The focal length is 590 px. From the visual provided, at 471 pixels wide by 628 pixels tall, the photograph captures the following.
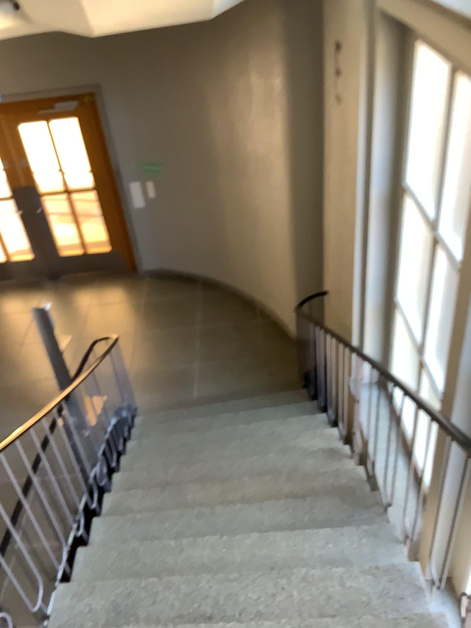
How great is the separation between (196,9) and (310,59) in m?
1.02

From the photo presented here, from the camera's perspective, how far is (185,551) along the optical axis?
2855 millimetres

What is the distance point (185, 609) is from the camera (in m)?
2.43

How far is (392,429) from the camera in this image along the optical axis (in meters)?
3.02

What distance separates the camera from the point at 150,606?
247 cm

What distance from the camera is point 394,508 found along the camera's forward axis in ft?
9.61

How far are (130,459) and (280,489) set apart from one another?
1.24 meters

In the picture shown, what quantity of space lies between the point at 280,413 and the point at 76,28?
319 centimetres

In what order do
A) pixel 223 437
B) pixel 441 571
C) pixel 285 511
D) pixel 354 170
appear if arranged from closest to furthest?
pixel 441 571 < pixel 285 511 < pixel 354 170 < pixel 223 437

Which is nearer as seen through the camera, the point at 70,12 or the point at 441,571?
the point at 441,571

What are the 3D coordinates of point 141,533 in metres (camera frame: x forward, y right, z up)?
(3.08, -0.49, -1.15)

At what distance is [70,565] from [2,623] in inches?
24.9

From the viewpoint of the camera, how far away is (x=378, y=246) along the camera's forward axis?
3.91m

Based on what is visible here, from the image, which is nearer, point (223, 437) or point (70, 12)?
point (70, 12)

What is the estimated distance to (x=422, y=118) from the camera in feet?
11.3

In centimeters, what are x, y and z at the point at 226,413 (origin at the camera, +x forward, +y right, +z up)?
(499, -8, -84)

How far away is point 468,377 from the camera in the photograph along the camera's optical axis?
2.38 meters

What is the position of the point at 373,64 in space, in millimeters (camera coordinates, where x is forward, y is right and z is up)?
(3274, 766, 1386)

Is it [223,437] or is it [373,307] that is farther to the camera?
[223,437]

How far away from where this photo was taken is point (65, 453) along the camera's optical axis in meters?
3.09

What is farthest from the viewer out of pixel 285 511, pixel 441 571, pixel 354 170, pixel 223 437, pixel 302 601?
pixel 223 437

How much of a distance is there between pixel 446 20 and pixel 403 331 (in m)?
2.37

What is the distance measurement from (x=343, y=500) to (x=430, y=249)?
5.64 feet
